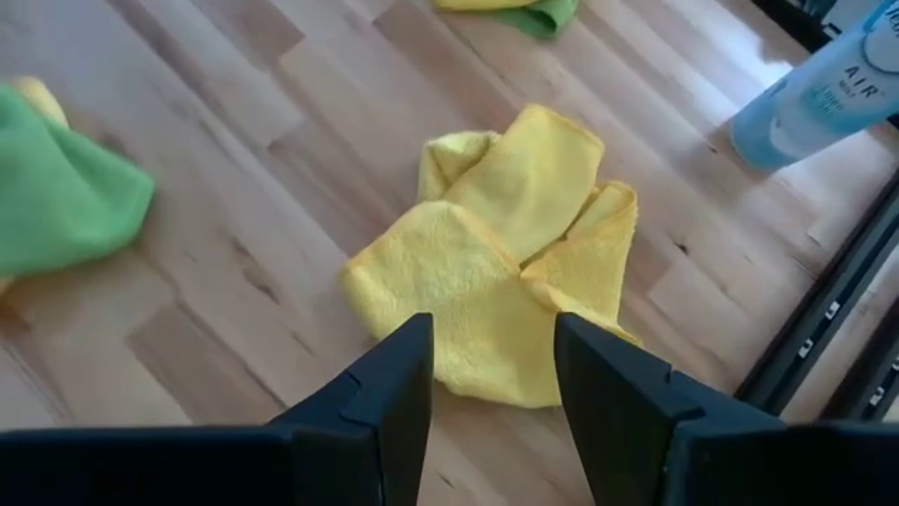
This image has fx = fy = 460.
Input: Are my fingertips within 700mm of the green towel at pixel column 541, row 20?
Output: yes
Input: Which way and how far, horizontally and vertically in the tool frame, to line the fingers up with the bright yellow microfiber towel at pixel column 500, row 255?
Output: Go 16mm right and 47mm down.
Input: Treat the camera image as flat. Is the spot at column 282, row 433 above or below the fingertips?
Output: In the camera image, the spot at column 282, row 433 is below the fingertips.
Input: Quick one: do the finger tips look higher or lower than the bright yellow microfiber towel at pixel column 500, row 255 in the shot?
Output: The finger tips are lower in the shot.
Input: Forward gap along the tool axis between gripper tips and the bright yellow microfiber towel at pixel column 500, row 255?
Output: 176mm more.
